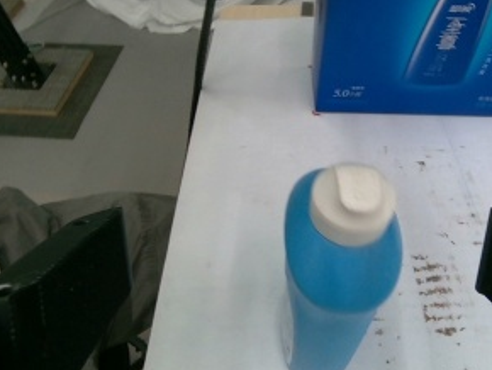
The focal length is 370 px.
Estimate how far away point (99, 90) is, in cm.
151.9
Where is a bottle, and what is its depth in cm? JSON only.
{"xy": [343, 238], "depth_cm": 14.3}
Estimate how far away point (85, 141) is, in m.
1.35
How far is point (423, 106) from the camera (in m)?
0.44
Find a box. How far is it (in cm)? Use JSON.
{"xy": [418, 55], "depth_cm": 38.0}
